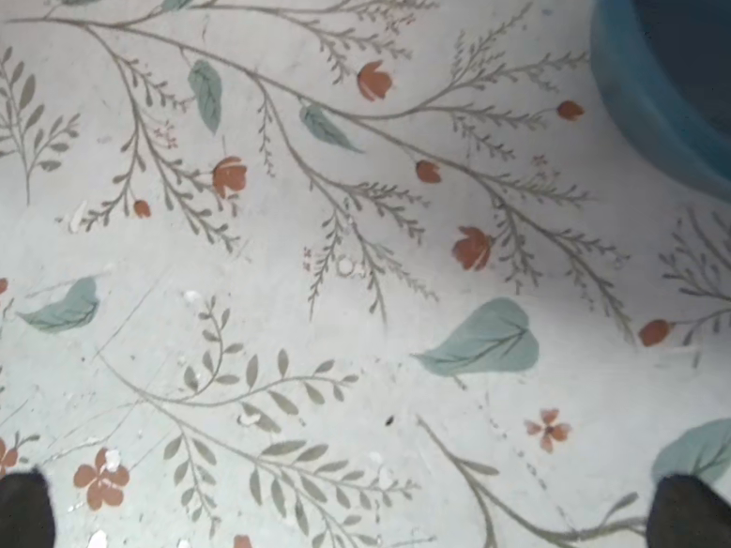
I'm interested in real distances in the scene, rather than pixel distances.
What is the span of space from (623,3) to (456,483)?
12.7 centimetres

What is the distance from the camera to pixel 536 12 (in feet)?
0.600

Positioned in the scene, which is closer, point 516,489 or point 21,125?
point 516,489

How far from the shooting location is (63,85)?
20.6cm

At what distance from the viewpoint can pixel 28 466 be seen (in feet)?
0.683

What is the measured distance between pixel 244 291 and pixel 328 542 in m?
0.071

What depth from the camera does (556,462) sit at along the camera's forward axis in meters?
0.185

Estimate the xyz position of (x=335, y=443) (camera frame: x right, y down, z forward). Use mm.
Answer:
(-9, 44, 194)

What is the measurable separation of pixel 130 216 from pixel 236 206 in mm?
36

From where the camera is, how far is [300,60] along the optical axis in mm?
194

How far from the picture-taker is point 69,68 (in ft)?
0.675

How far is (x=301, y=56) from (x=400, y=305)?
79mm

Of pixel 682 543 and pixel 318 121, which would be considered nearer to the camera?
pixel 682 543

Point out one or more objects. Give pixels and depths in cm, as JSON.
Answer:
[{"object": "blue bin", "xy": [614, 43], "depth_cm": 11.6}, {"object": "mat", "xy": [333, 236], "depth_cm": 19.3}]

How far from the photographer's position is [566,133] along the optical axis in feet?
0.598

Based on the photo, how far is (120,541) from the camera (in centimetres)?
20.4

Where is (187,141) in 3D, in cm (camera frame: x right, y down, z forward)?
(-5.8, -4.1, 20.0)
